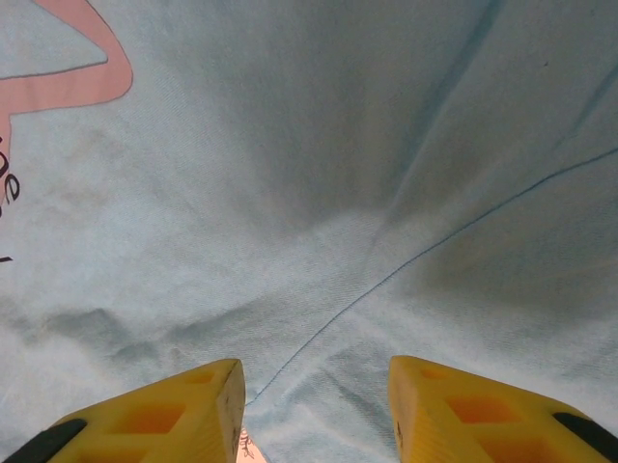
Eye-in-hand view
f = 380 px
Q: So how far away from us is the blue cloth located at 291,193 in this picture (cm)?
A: Roughly 12.1 centimeters.
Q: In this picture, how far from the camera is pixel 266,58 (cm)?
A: Roughly 11.0 centimeters.
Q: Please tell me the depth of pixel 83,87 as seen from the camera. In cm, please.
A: Roughly 13.8 centimeters.
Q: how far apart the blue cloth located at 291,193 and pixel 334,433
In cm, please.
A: Roughly 9.9 centimeters.
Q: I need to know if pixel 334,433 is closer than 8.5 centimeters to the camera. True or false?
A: False.
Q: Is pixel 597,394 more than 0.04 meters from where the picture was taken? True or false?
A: True.
